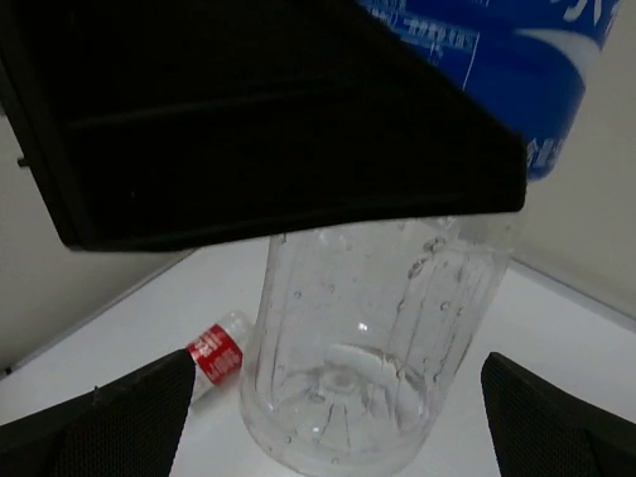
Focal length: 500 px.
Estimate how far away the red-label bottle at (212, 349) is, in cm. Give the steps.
Actual size ≈ 6.3 cm
Endpoints: (201, 336), (232, 374)
Size in the image = √((232 - 201)² + (374 - 336)²) = 49 px
Depth = focal length × actual size / size in the image = 500 × 6.3 / 49 = 64.3 cm
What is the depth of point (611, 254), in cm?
57.6
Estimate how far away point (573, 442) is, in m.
0.09
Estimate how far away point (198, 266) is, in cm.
83.7
